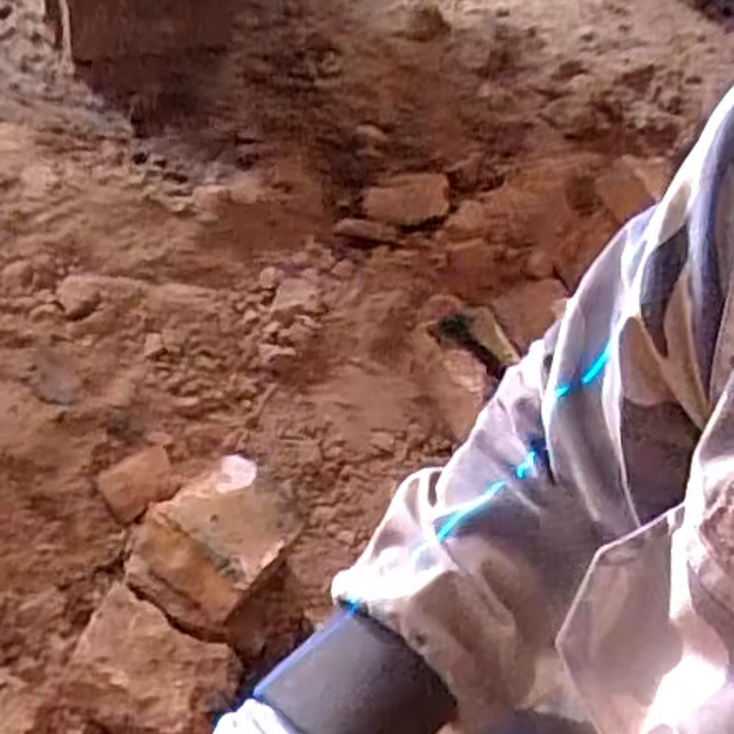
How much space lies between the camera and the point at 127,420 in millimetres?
1018

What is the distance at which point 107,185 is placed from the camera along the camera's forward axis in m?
1.22

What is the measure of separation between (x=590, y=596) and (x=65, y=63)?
133.8 cm

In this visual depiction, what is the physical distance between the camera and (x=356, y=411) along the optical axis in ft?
3.68

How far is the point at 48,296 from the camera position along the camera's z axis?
109.1 centimetres

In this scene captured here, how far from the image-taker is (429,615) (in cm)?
38.4

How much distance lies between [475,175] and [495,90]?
20.3cm

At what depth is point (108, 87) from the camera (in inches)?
54.73

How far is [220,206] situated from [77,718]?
651mm

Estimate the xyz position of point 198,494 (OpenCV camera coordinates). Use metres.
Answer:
(-0.155, 0.117, 0.865)

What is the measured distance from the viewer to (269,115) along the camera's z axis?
1.41 meters

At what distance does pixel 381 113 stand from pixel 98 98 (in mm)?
421

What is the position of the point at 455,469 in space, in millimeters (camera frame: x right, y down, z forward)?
(40, 46, 428)

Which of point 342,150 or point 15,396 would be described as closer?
point 15,396

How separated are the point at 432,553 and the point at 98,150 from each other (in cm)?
103.2

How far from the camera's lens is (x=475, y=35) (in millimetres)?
1620

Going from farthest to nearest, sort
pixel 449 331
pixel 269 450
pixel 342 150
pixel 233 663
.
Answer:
pixel 342 150 > pixel 449 331 > pixel 269 450 > pixel 233 663

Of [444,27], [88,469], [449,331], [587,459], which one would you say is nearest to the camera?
[587,459]

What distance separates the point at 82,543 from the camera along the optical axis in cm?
91.4

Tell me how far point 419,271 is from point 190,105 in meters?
0.44

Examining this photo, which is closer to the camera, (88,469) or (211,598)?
(211,598)

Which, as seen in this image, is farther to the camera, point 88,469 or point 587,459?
point 88,469

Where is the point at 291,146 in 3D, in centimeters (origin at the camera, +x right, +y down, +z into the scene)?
(-10.8, -31.1, 135.2)
